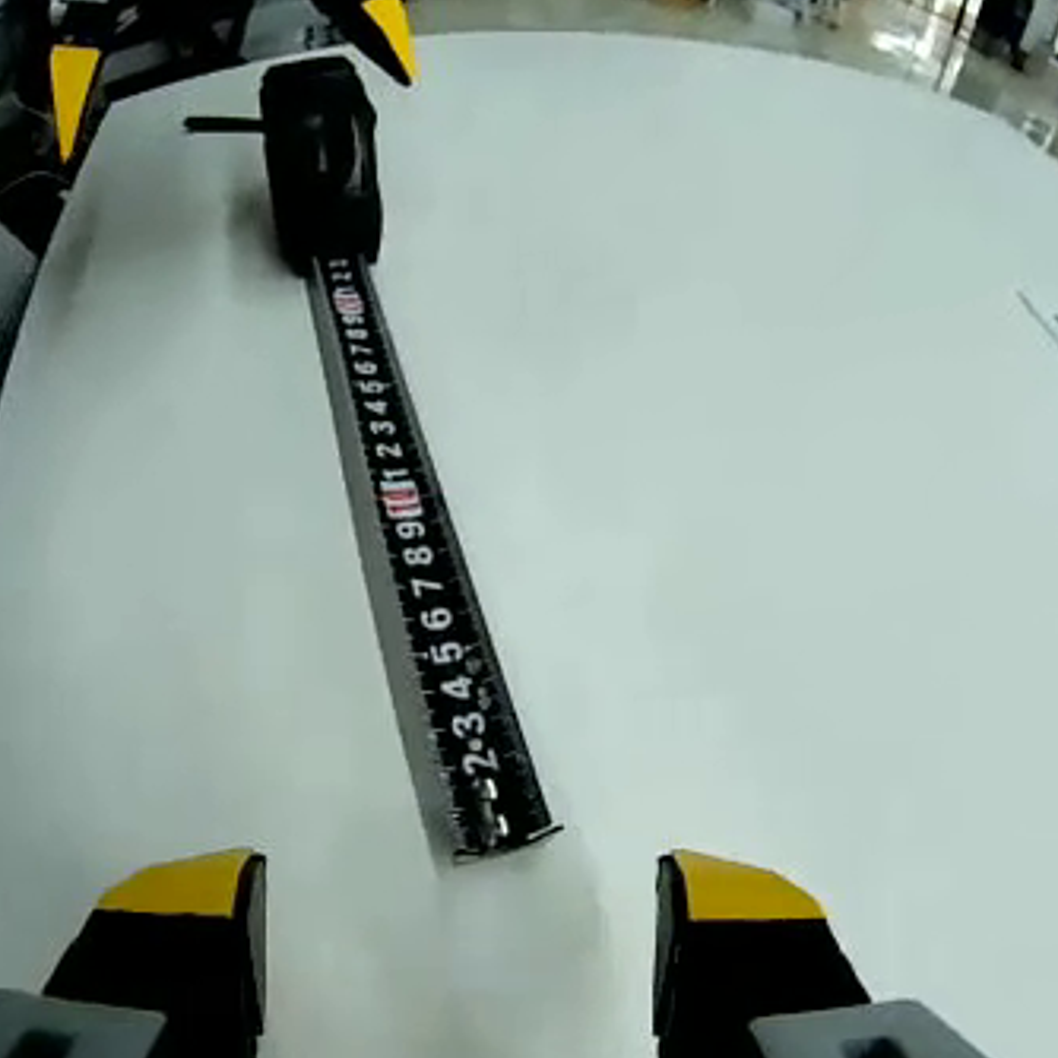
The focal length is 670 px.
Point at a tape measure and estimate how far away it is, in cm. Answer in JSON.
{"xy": [413, 562], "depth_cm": 18.8}
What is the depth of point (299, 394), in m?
0.224
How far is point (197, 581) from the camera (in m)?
0.185
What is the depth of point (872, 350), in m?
0.254
